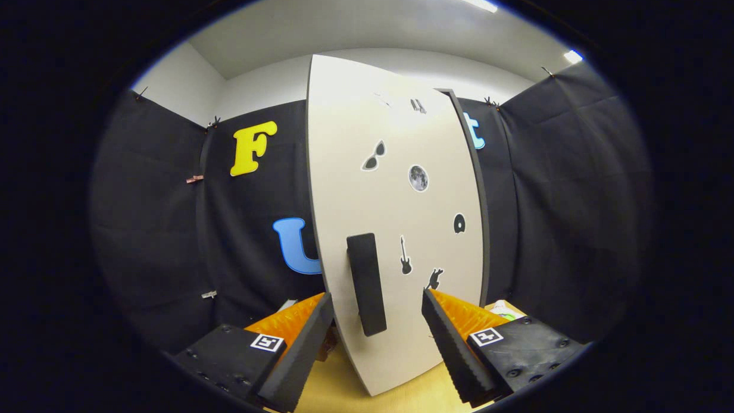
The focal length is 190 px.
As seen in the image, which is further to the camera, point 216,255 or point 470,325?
point 216,255

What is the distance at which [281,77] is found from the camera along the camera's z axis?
2.836ft

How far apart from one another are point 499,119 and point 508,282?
1.12 meters

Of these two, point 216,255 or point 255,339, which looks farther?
point 216,255

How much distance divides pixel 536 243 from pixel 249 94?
193.8 cm

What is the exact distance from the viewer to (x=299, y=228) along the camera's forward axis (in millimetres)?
737

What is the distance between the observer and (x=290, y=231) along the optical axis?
0.74 meters

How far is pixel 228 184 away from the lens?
758 millimetres

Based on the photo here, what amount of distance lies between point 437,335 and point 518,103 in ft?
4.26

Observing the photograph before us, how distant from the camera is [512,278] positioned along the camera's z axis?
81.7 cm

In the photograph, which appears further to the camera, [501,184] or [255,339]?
[501,184]

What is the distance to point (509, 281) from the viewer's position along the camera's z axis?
81.3cm

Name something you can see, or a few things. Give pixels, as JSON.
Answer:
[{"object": "tall white sticker-dotted cabinet door", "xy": [399, 199]}]

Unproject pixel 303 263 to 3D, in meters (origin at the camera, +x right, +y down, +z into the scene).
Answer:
(-0.256, 0.260, 0.727)

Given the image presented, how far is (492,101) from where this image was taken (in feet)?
2.91

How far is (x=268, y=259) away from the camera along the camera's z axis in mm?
731

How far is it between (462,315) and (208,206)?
3.510 feet

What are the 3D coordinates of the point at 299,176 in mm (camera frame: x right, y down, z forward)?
(-278, -142, 760)
